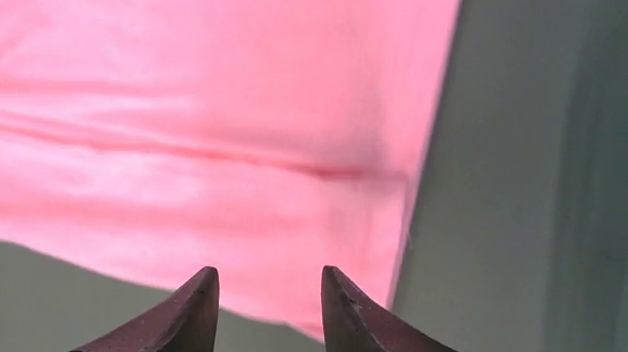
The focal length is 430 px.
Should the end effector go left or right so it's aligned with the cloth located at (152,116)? Left.
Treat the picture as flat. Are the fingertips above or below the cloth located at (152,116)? Below.
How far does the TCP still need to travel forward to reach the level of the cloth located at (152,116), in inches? Approx. 5.1 inches.
